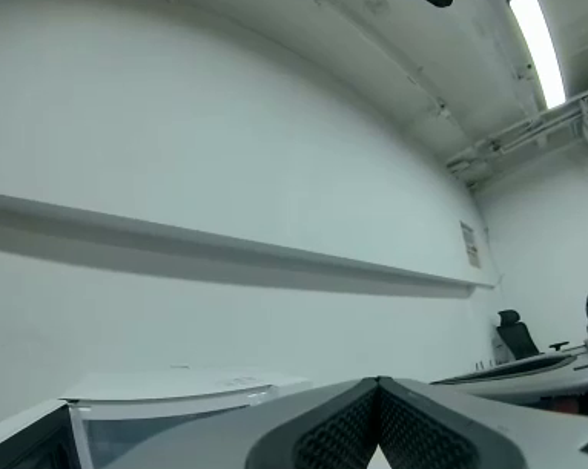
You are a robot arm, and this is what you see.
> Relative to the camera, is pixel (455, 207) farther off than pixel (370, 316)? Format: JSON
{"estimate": true}
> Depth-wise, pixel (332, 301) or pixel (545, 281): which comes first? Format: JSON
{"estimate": "pixel (332, 301)"}
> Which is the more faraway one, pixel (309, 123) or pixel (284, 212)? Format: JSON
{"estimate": "pixel (309, 123)"}
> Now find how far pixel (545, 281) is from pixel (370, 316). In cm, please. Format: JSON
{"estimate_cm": 240}
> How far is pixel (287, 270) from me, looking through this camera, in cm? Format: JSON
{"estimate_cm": 115}
